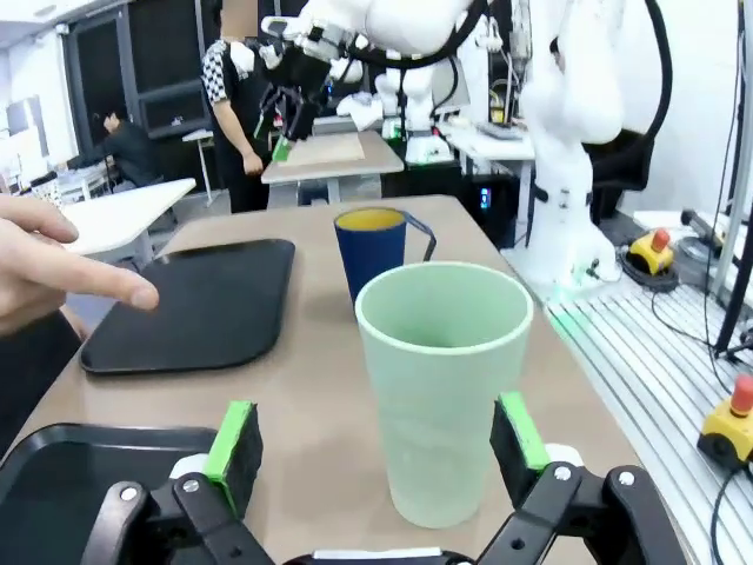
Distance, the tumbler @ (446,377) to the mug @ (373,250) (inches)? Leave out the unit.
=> 10.5
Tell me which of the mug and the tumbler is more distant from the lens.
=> mug
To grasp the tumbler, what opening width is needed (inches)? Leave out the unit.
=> 2.8
